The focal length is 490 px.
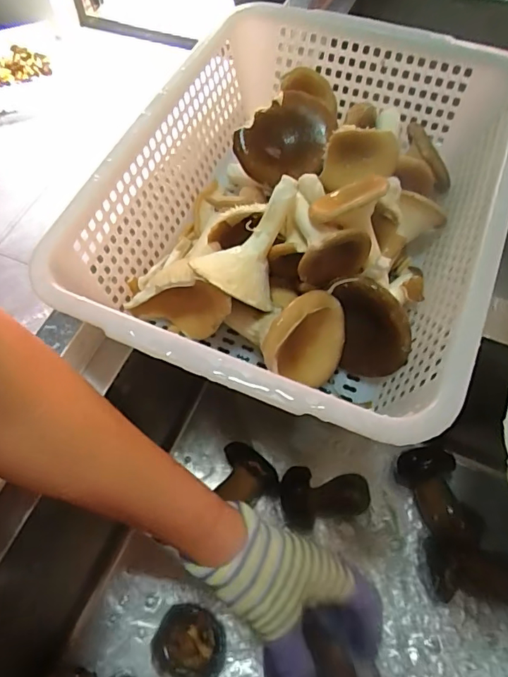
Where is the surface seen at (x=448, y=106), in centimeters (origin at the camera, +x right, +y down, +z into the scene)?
(19.0, -22.8, 49.0)

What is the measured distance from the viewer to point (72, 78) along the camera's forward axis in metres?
2.06

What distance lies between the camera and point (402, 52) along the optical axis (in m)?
0.47

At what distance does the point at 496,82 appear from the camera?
450 millimetres

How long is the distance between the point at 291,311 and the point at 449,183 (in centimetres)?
26.3

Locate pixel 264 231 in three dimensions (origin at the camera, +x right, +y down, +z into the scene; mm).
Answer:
(8, -85, 390)

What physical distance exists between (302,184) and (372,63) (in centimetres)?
18.2

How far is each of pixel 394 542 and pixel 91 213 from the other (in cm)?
49.9

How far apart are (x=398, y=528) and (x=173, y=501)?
38.3 cm

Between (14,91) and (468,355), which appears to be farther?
(14,91)

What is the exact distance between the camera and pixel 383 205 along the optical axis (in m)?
0.40

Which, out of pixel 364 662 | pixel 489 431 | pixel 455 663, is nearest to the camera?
pixel 364 662

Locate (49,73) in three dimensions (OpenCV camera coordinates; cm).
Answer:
(-82.7, -107.3, 192.1)

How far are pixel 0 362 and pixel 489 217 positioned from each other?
0.35m

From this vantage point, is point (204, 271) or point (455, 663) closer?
point (204, 271)

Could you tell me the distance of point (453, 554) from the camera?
53.6 centimetres

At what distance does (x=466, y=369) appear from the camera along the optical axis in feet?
0.98

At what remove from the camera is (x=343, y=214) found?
35.9 centimetres

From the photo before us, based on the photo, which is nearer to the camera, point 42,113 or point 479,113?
point 479,113

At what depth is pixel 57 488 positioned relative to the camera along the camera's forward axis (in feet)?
0.99

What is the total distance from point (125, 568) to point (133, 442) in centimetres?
34.3

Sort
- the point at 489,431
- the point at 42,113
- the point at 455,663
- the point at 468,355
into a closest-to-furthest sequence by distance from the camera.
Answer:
the point at 468,355 → the point at 455,663 → the point at 489,431 → the point at 42,113

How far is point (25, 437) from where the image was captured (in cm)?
28.8
